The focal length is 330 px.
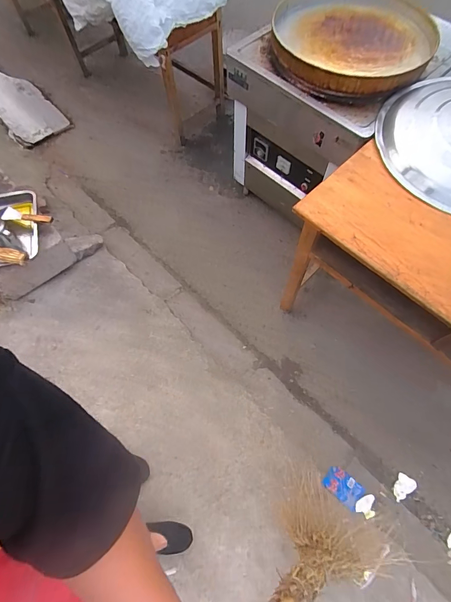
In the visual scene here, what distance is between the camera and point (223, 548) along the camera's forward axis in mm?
1005

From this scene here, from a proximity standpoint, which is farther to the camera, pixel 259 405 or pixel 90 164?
pixel 90 164

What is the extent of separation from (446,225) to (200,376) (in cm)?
97.2

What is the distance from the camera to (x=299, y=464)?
119.1 cm

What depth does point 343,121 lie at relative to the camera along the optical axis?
1034 mm

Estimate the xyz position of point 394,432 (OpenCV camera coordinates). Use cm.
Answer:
(66.2, 51.5, 127.5)

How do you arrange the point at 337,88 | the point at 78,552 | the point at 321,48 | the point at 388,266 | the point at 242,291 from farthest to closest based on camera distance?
1. the point at 242,291
2. the point at 321,48
3. the point at 337,88
4. the point at 388,266
5. the point at 78,552

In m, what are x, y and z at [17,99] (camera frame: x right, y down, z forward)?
(-1.310, -1.269, 2.115)

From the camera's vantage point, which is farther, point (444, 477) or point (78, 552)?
point (444, 477)

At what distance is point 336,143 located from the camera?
107.9 centimetres

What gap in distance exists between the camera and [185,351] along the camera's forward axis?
1.385 m

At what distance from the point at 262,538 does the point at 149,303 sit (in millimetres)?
977

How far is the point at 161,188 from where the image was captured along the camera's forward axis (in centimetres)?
201.9

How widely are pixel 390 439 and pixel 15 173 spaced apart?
2.390m

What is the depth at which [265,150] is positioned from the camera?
144.1 centimetres

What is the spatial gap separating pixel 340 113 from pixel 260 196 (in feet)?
2.018

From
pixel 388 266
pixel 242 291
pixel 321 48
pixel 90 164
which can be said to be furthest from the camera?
pixel 90 164

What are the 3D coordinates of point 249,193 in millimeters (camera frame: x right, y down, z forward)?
(130, -573, 1756)

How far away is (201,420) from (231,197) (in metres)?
1.192

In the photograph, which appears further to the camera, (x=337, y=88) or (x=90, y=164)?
(x=90, y=164)

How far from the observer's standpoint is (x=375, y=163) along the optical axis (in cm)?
97.9

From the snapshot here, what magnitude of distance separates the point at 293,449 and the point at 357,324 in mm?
593

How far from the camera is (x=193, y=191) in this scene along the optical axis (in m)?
1.942
